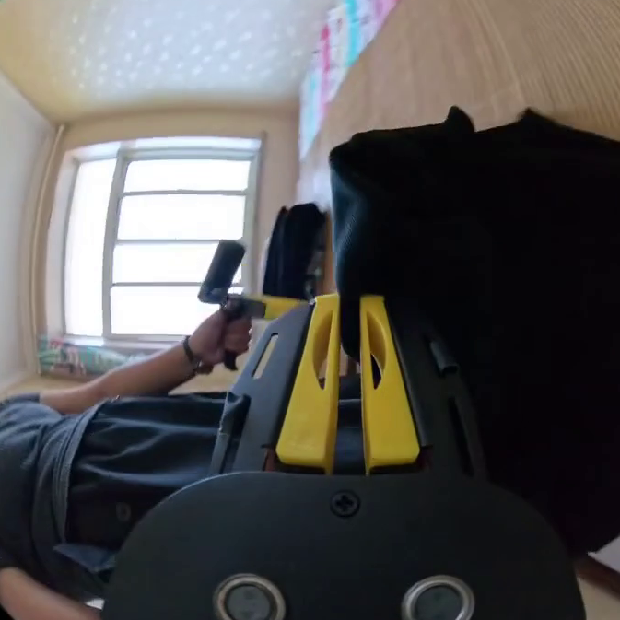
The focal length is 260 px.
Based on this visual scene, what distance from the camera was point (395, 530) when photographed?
38 millimetres

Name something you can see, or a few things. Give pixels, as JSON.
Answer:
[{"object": "black pants", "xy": [547, 296]}]

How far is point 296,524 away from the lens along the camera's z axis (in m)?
0.04

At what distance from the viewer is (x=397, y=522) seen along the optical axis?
3.9 centimetres

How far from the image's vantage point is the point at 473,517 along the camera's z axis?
0.118 ft
